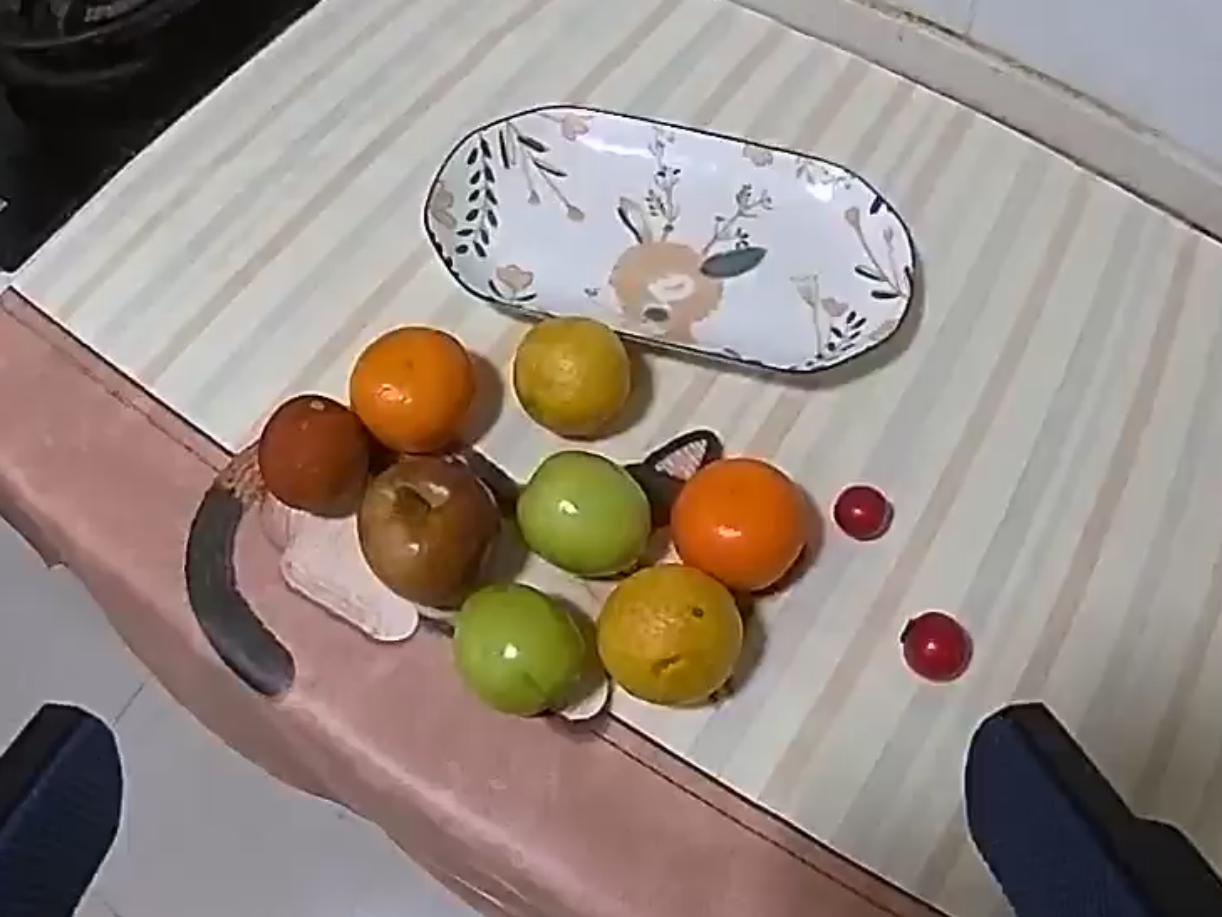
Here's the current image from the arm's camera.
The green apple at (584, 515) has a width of 61 millimetres.
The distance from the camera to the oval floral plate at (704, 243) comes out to 585 millimetres.
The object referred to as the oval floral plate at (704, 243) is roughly 282 millimetres long.
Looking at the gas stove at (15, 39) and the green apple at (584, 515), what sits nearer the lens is the green apple.
